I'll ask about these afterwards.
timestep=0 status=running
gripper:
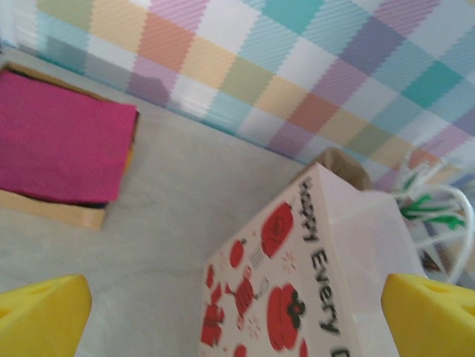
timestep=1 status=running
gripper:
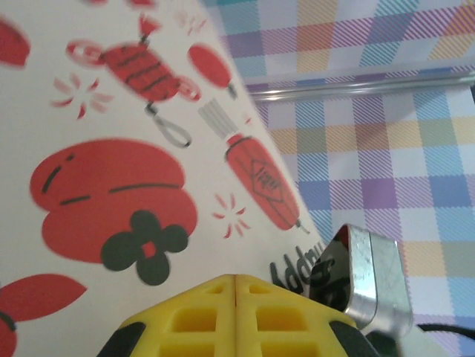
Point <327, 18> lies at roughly 681mm from the camera.
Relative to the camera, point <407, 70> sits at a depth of 842mm.
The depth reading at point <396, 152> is 835mm.
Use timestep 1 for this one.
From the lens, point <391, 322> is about 94mm away.
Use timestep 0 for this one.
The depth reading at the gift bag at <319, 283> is 227mm.
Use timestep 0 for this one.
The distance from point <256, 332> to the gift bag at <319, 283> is 98mm.
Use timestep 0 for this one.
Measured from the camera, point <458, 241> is 842mm away.
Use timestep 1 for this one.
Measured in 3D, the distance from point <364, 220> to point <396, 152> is 221mm.
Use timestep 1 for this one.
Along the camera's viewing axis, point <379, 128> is 867mm out.
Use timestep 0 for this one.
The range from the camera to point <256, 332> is 282mm.
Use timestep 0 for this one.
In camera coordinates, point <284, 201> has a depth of 306mm.
